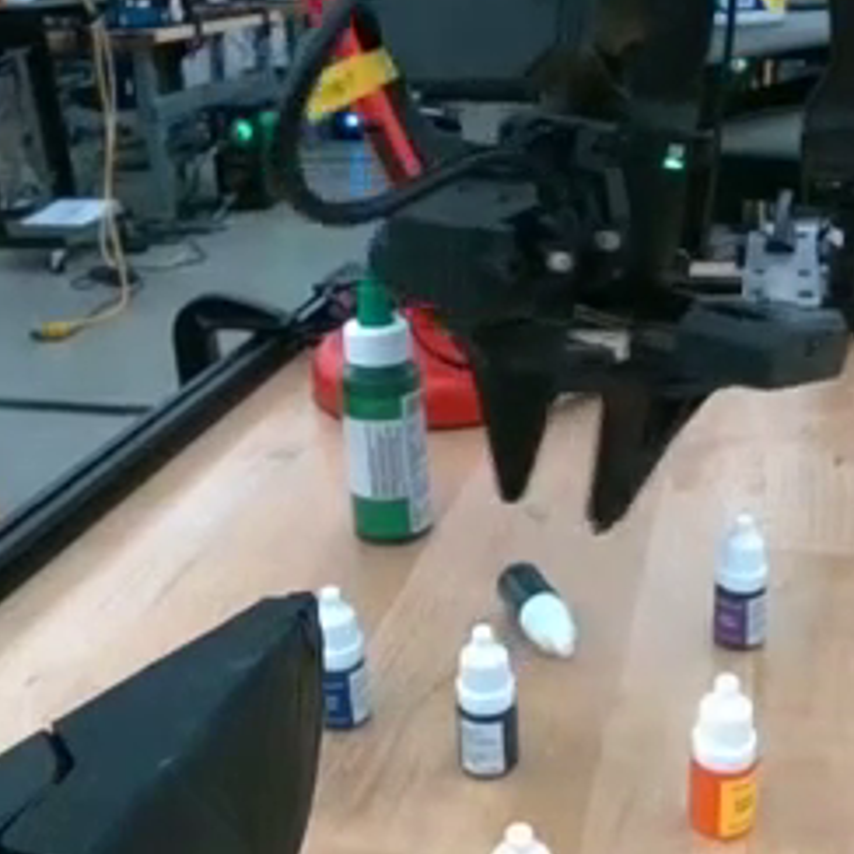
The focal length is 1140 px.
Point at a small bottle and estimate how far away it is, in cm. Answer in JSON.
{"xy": [722, 740], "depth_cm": 30.9}
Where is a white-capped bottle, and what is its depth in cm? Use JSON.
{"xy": [484, 666], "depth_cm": 33.9}
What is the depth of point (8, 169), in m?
3.832
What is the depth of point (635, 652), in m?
0.403
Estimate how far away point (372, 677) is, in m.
0.397
